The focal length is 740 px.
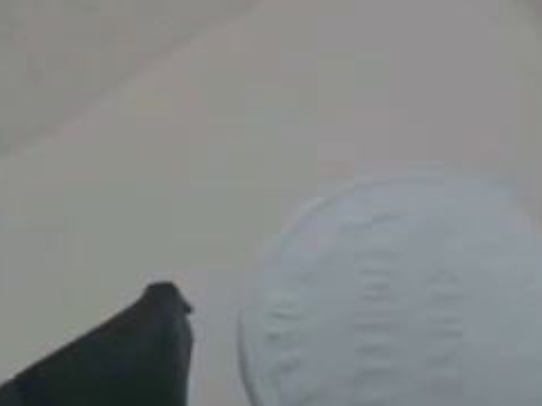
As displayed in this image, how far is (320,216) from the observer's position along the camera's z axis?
0.09m

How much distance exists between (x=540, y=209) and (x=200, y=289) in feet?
0.32

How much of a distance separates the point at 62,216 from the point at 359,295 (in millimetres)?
152

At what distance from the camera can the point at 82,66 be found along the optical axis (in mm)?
227

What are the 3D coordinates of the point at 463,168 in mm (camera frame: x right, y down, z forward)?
(55, -10, 205)

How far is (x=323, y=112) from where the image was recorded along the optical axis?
0.726 ft

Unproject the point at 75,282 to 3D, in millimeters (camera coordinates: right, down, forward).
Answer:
(-56, 23, 212)

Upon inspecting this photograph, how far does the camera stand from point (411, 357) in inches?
3.37

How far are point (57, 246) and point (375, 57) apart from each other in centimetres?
11.2

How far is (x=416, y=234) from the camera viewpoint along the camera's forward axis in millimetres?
91

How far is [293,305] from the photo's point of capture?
9.0 cm

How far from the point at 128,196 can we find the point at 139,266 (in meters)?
0.02

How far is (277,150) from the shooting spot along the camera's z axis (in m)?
0.22

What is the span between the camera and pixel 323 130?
218 mm

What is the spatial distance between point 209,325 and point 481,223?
12.1 centimetres

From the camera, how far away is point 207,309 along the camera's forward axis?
0.20 meters

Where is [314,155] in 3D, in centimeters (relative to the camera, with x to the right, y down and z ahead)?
(1.3, -1.4, 21.6)

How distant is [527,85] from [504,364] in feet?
0.49
